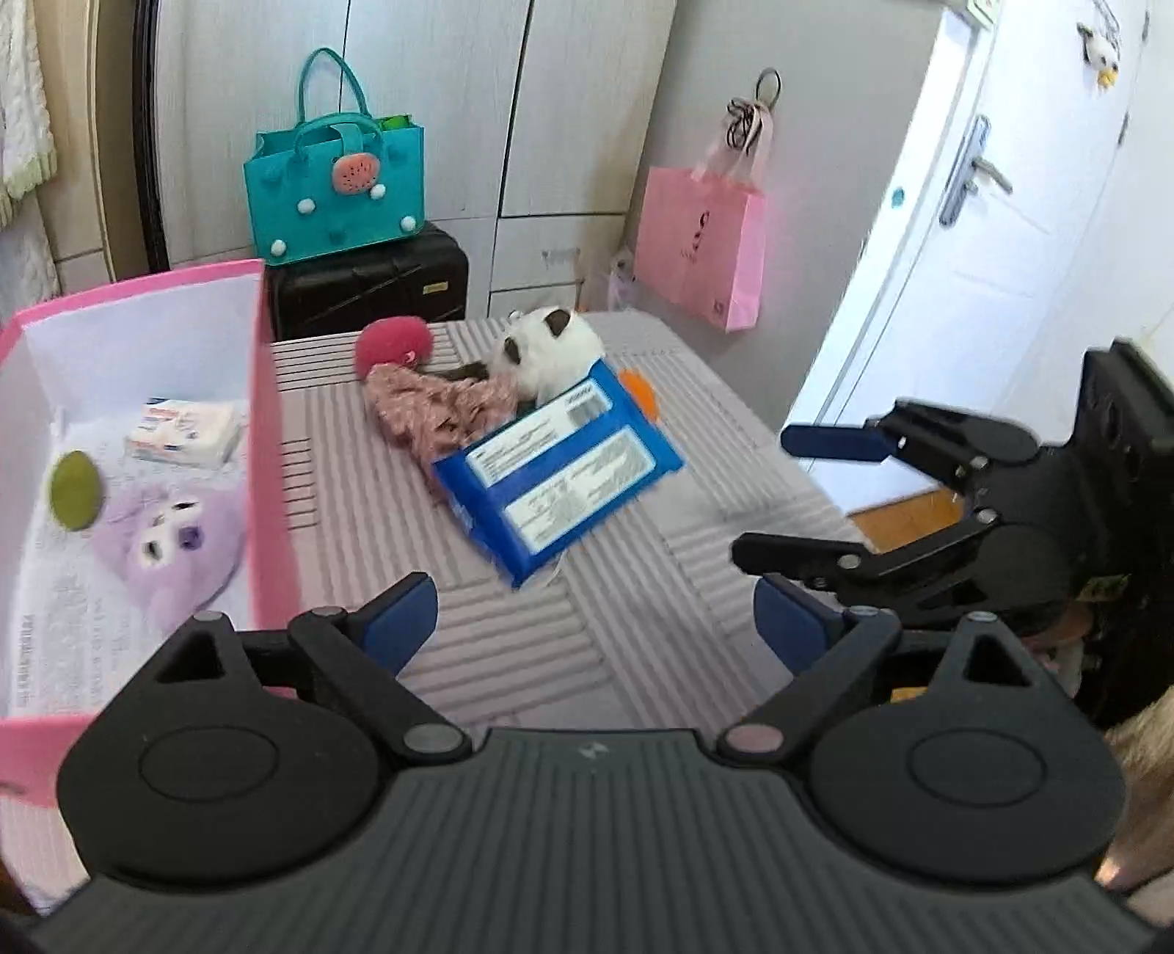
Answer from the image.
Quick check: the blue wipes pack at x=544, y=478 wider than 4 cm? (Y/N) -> Y.
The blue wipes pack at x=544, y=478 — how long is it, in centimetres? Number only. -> 12.6
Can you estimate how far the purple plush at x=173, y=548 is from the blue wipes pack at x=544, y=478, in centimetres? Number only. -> 20.7
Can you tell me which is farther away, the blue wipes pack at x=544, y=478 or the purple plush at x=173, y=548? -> blue wipes pack
